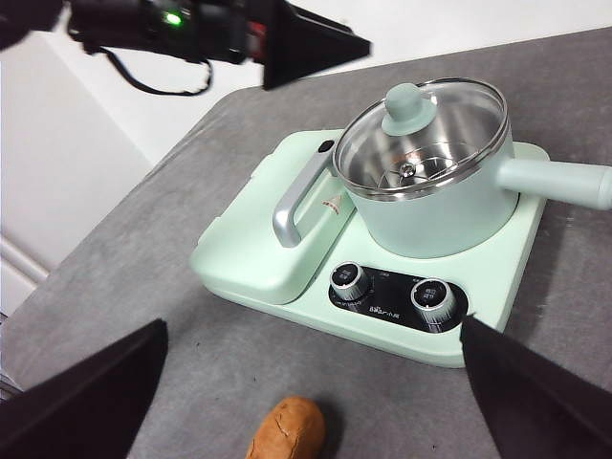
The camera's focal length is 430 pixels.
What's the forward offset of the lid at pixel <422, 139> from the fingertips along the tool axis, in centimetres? 29 cm
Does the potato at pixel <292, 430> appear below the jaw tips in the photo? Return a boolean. True
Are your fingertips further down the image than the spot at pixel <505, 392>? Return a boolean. False
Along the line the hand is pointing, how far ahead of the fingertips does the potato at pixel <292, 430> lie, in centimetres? 17 cm
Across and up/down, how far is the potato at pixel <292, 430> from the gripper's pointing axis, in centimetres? 2 cm left / 21 cm down
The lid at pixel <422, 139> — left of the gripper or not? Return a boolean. False
